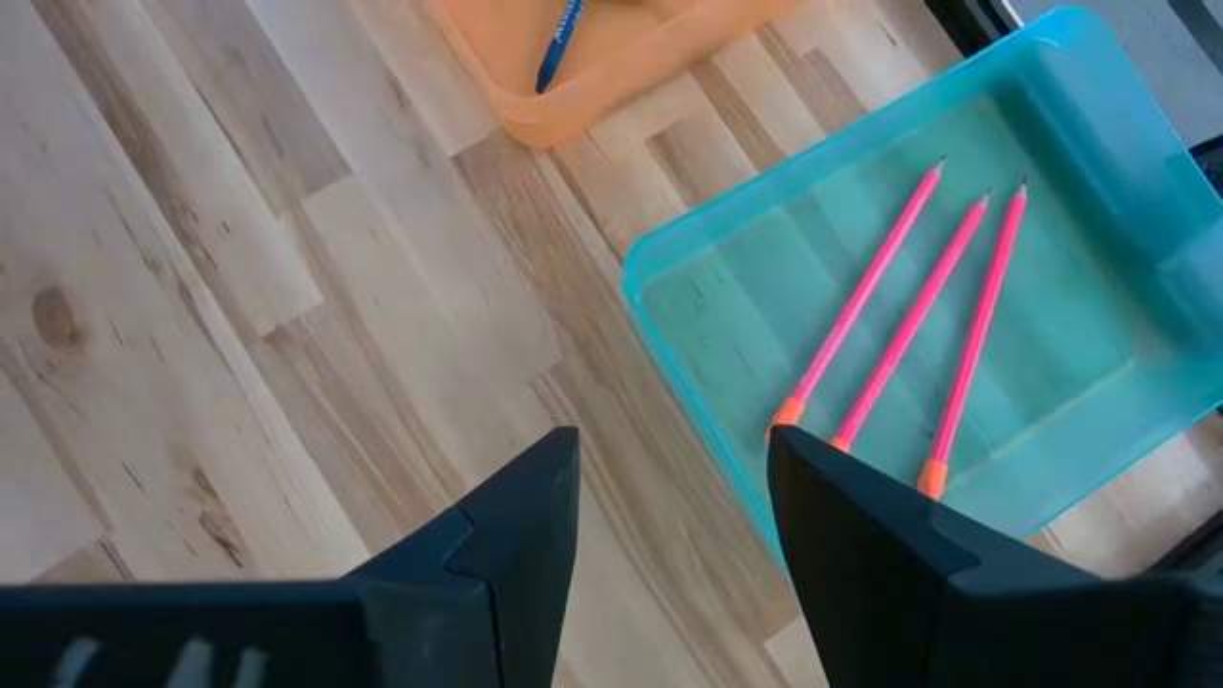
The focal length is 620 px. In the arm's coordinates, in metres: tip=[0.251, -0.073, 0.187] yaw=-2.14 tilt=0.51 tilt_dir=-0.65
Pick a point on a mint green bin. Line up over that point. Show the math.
Mint green bin: at (1071, 115)
Where the gripper would land: (625, 443)
Gap right in the picture ≈ 0.226 m
Gap up in the picture ≈ 0.167 m
Picture right, in the arm's axes = (cos(yaw), sin(yaw)) = (cos(-2.14), sin(-2.14)) = (-0.539, -0.842)
Picture up, in the arm's axes = (-sin(yaw), cos(yaw)) = (0.842, -0.539)
Move = gap right · picture right + gap up · picture up = 0.226 · (-0.539, -0.842) + 0.167 · (0.842, -0.539) = (0.019, -0.280) m
Target = tip + move = (0.251, -0.073) + (0.019, -0.280) = (0.270, -0.353) m
Distance to move = √(0.019² + (-0.280)²) = 0.281 m
Lined up to begin with (within 0.02 m)? 0.281 ≥ 0.02, so no
